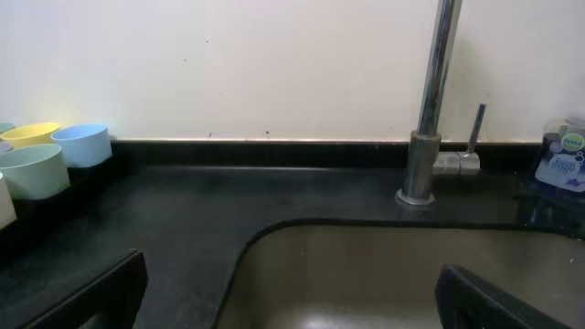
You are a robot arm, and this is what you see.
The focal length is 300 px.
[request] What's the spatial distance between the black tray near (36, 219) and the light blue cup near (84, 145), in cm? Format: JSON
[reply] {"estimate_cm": 13.2}
